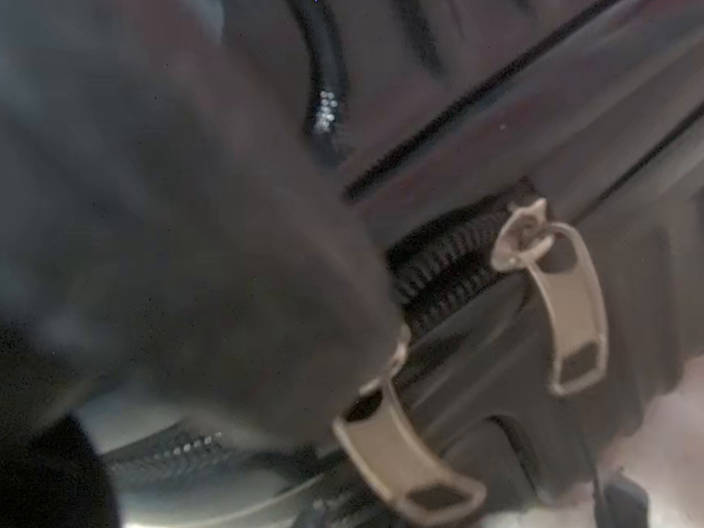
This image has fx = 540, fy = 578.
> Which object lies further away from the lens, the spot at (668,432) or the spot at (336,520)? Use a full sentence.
Of the spot at (668,432) and the spot at (336,520), the more distant from the viewpoint is the spot at (668,432).
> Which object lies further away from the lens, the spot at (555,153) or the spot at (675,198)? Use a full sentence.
Of the spot at (555,153) and the spot at (675,198), the more distant from the viewpoint is the spot at (675,198).
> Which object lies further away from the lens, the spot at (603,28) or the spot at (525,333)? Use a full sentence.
Of the spot at (603,28) and the spot at (525,333), the more distant from the viewpoint is the spot at (525,333).
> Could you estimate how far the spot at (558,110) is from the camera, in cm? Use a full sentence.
The distance from the camera to the spot at (558,110) is 9.5 cm.
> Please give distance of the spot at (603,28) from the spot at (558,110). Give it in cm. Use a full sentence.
The distance of the spot at (603,28) from the spot at (558,110) is about 1.8 cm.
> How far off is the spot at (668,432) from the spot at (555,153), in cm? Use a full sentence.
As the crow flies, the spot at (555,153) to the spot at (668,432) is 12.8 cm.
